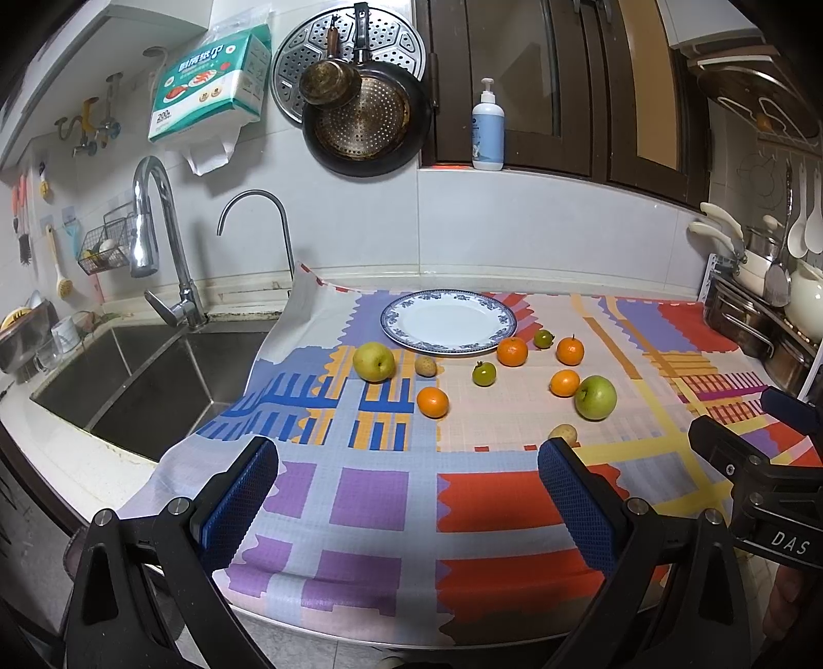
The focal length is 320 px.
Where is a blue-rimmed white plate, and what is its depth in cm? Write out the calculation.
Location: (427, 321)
Edges: (380, 322), (516, 322)
Size in pixels = 516 - 380 = 136 px
True size ~ 21.2 cm
Distance from the camera = focal length * true size / size in pixels = 320 * 21.2 / 136 = 49.9 cm
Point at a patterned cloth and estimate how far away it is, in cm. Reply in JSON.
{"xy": [398, 526], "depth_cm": 22.0}
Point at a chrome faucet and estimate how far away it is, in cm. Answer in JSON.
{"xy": [144, 251], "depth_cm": 33.2}
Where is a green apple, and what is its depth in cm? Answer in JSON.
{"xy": [595, 398], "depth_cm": 28.6}
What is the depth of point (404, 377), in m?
0.388
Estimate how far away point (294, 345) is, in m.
0.475
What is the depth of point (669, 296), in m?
0.542
